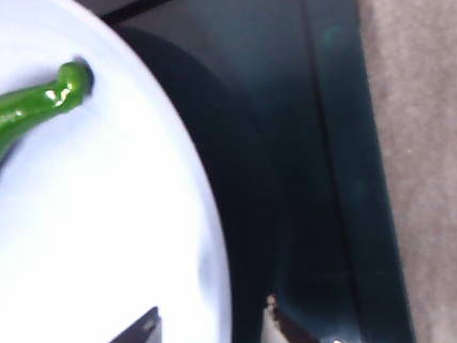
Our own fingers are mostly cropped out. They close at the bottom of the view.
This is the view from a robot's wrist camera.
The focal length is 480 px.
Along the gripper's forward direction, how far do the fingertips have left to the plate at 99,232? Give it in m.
0.054 m
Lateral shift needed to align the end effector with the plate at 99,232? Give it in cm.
Left by 4.1 cm
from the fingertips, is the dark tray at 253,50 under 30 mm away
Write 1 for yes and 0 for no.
0
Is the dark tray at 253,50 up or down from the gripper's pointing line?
Up
